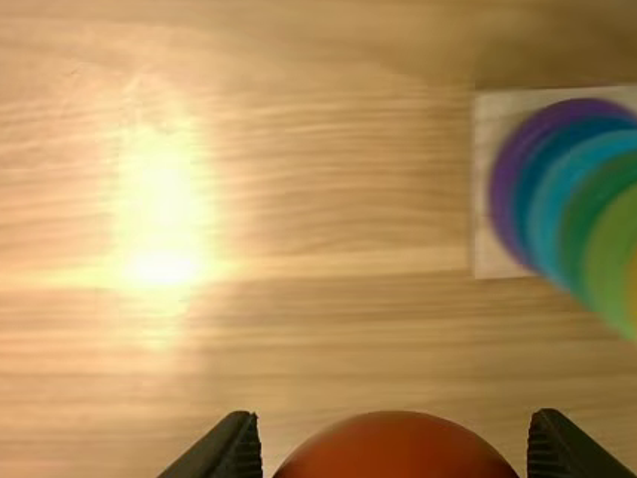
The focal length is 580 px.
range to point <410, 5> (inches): 10
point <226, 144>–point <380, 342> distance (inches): 5
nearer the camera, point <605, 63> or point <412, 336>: point <605, 63>
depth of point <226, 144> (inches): 10
